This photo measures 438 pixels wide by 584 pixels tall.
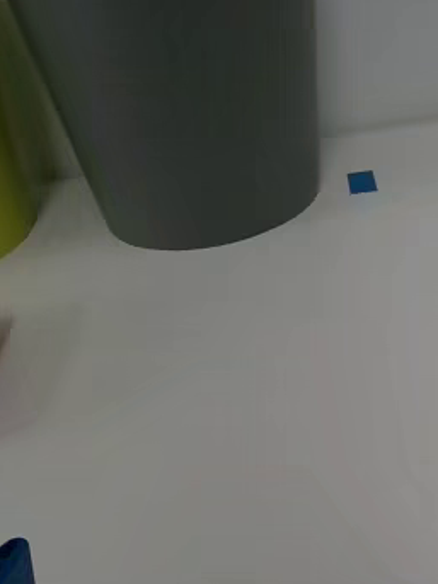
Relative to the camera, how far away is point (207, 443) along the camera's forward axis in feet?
0.920

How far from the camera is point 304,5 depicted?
399 millimetres

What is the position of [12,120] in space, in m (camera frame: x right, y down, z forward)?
(-0.165, -0.137, 0.571)

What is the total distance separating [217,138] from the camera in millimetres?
398

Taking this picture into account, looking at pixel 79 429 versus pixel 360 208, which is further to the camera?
pixel 360 208

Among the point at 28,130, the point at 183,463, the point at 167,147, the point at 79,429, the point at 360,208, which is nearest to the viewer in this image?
the point at 183,463

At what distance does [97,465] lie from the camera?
0.282 metres

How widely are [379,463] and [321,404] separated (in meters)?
0.044

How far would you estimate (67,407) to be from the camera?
0.321m

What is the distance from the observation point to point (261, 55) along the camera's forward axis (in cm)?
38.3

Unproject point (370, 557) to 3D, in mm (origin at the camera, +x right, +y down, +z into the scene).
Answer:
(51, 90, 216)

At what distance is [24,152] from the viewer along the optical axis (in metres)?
0.588

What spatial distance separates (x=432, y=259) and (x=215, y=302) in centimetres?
12.4

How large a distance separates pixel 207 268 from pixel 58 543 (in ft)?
0.673

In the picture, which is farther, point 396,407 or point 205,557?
point 396,407

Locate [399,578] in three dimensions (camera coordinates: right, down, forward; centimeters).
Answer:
(5.9, 9.4, 20.6)

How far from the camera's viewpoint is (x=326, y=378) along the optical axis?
30.2 cm

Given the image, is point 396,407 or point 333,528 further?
point 396,407

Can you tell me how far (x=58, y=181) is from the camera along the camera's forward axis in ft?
1.958

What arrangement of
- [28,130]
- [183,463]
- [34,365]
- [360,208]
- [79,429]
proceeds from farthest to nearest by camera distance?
[28,130] > [360,208] > [34,365] > [79,429] > [183,463]

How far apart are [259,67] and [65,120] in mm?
125

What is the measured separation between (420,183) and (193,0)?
199 mm

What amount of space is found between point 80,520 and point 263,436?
0.080m
